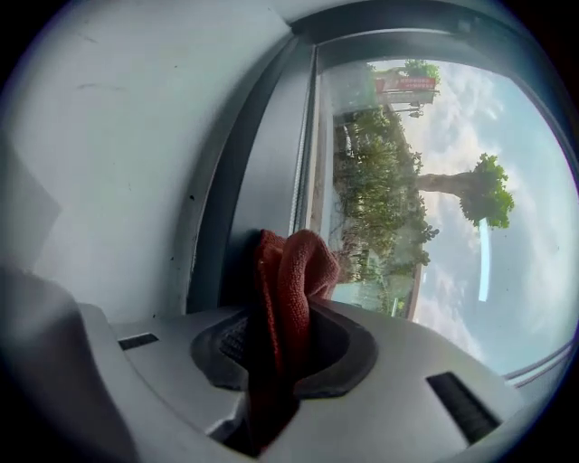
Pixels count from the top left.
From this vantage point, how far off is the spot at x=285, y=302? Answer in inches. 3.2 inches
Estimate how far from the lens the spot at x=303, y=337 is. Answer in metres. 0.072 metres
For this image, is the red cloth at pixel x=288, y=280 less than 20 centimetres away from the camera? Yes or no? yes
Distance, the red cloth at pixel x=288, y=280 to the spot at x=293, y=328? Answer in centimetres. 3.1 centimetres
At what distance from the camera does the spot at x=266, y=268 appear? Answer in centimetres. 9.7 centimetres
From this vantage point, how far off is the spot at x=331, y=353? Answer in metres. 0.059 metres
